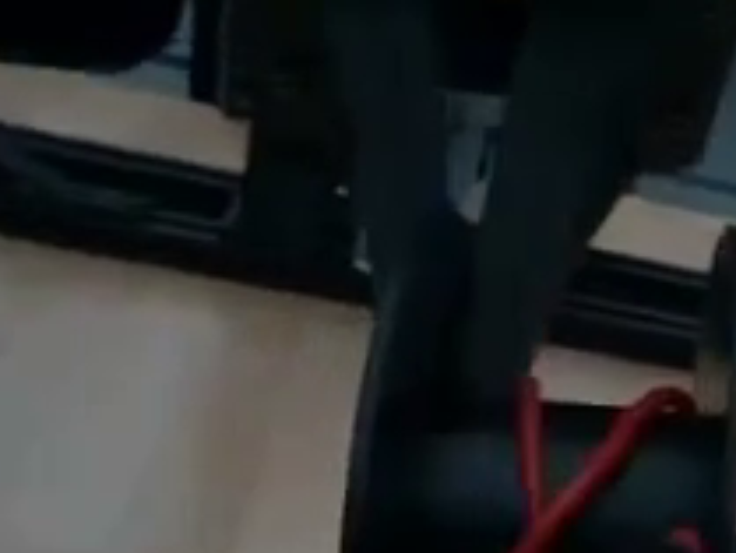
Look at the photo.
Between the point at (589, 121) and the point at (146, 427), the greater distance from the camera belongs to the point at (146, 427).
Measured from the camera, the closer of the point at (241, 156) and the point at (110, 58) is the point at (110, 58).
From the look of it, the point at (227, 234) is 0.571 meters from the camera.
The distance between the lens and the point at (593, 280) is 0.592 meters.
In this image, the depth of the point at (170, 188) is roughly 0.601 meters.
Taking depth into account, the point at (227, 234) and the point at (593, 280) are 0.184 meters apart.
